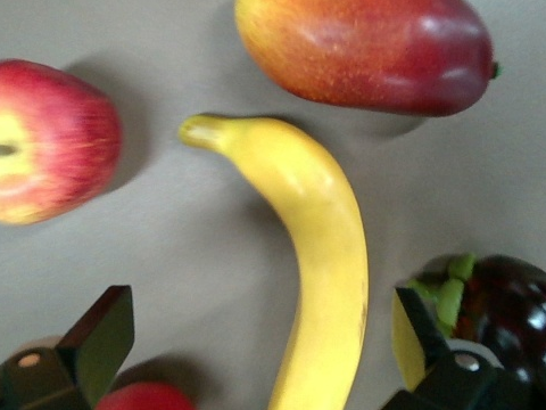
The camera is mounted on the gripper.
> How far is the red apple at <141, 395> from where the picture was taken? Give it in cm. A rough figure will do.
21
> whats the distance gripper tips -> the banana at <288, 166>
Give it in cm. A rough figure will do.
7
> According to the camera on the gripper, do we move up or down to point at the red apple at <141, 395>?
down
